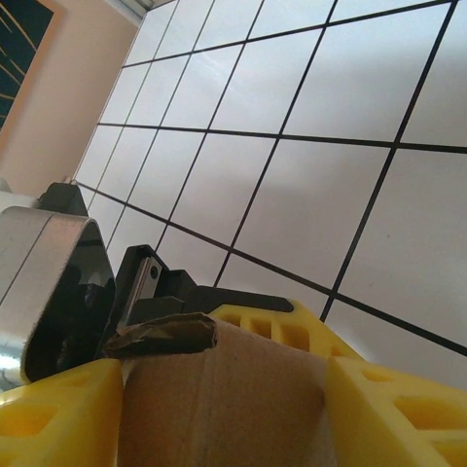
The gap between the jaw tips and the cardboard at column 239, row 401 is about 0.7 cm.
